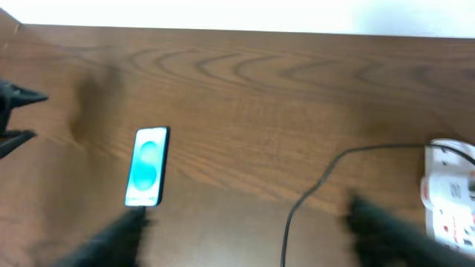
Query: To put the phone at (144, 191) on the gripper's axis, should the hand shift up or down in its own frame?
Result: down
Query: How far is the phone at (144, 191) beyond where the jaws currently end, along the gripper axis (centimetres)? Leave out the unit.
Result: 29.8
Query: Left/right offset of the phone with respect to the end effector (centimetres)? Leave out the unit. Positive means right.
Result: -17.6
